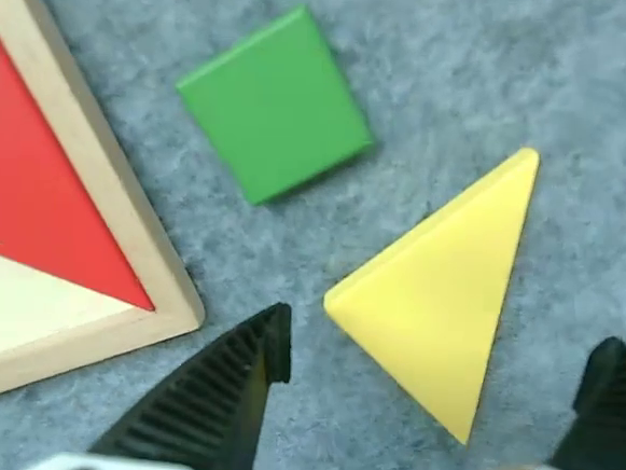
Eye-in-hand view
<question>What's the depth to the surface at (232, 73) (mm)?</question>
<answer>111</answer>
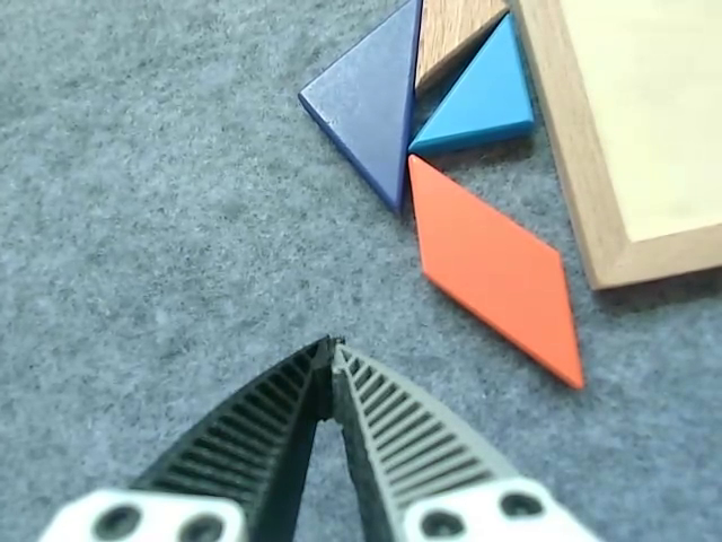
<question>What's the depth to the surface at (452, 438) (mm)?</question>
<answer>90</answer>
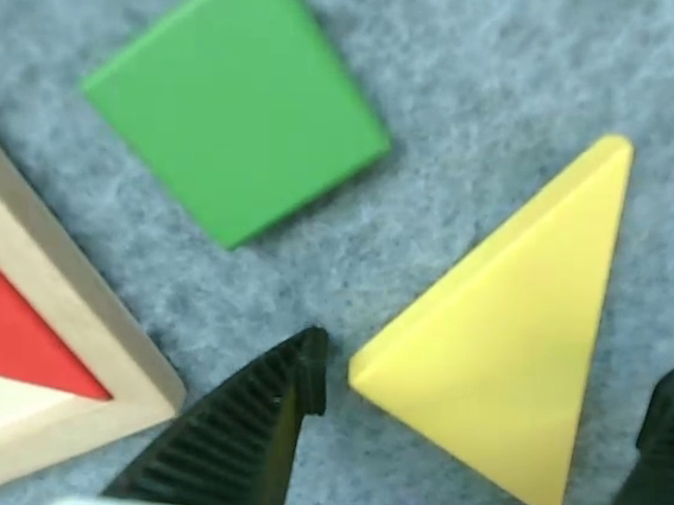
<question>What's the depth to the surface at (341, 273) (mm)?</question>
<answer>108</answer>
